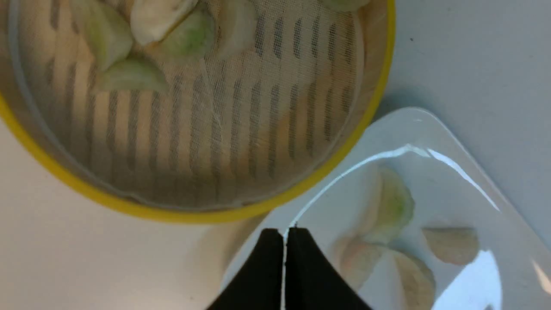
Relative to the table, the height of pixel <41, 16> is 1.4 inches.
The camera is 12.0 inches above the table.
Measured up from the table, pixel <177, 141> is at 1.2 inches.
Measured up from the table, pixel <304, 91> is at 1.1 inches.
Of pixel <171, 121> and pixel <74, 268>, pixel <171, 121> is higher.
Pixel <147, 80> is 1.4 inches above the table.
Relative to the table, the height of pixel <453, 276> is 0.0 inches.
